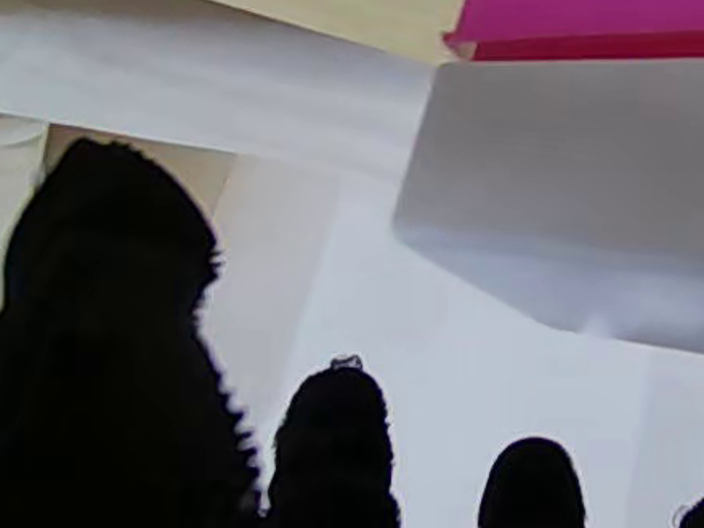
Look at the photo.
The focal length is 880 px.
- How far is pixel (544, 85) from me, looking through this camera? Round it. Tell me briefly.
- Close to 0.12 meters.
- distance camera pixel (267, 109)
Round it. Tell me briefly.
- 0.41 meters, roughly.
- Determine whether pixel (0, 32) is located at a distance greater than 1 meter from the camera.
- no
